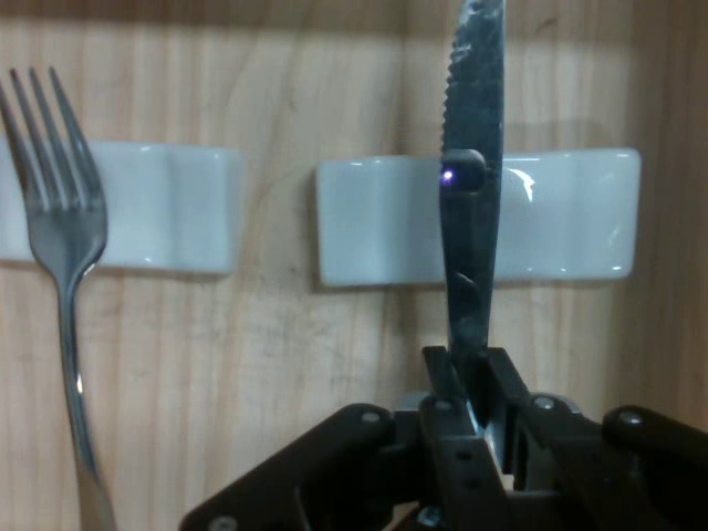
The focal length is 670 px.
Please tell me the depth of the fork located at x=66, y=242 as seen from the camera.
9.1 in.
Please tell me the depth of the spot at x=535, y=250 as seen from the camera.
9.0 in.
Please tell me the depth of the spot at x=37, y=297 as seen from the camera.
9.9 in.
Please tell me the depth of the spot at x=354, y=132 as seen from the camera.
9.6 in.
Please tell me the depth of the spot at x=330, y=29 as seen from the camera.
9.6 in.
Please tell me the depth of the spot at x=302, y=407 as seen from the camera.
9.8 in.
